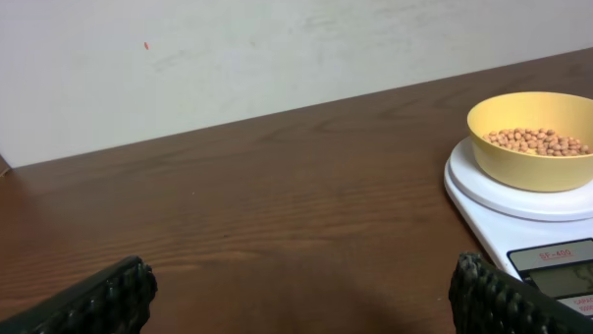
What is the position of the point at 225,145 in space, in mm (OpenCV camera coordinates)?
(-118, -35, 534)

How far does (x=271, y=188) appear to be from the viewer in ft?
1.350

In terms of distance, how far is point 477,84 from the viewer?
21.79 inches

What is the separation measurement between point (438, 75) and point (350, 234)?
1.407 ft

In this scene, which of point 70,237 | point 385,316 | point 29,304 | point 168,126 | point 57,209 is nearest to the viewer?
point 385,316

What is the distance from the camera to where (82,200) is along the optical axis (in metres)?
0.470

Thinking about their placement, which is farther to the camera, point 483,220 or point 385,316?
point 483,220

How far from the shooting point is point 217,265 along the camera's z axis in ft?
1.048

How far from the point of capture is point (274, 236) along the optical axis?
33.9 centimetres

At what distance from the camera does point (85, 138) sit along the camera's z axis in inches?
23.79

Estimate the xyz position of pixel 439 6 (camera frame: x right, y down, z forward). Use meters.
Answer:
(0.245, -0.275, 0.533)

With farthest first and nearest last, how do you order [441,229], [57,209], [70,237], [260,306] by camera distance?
[57,209] → [70,237] → [441,229] → [260,306]

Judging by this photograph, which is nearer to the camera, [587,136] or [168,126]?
[587,136]

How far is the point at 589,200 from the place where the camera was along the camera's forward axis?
257mm

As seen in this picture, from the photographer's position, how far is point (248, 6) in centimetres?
51.2

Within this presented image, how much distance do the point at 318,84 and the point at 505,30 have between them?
1.162 ft

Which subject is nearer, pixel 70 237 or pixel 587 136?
pixel 587 136

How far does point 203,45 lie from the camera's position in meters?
0.538

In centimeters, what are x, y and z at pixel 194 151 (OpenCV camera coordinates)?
(-16.9, -2.5, 53.7)

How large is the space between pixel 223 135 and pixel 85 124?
259 millimetres

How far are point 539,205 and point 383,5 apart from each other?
40.6 centimetres

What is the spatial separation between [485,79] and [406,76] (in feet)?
0.455

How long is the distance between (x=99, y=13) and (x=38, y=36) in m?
0.107
